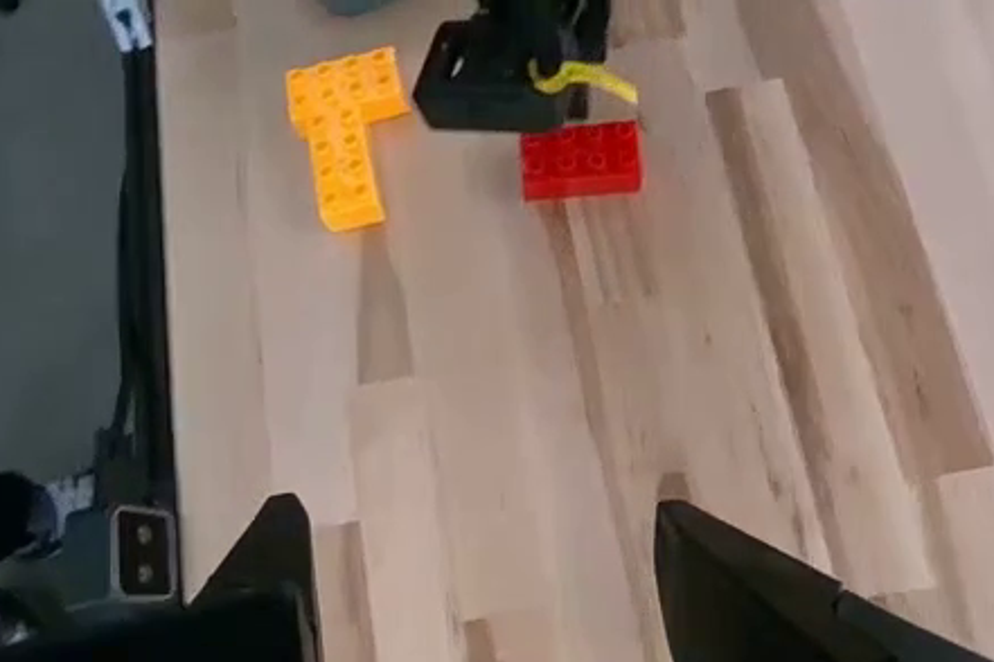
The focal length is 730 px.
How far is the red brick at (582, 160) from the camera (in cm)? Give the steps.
Physical span ≈ 6.2 cm
Edges: (522, 165), (641, 156)
Apparent span = √((641 − 522)² + (165 − 156)²) = 119 px
Distance from the camera = focal length × physical span ÷ apparent span = 730 × 6.2 ÷ 119 = 38.0 cm
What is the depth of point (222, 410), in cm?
39.1
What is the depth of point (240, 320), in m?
0.403
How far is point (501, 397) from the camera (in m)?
0.378
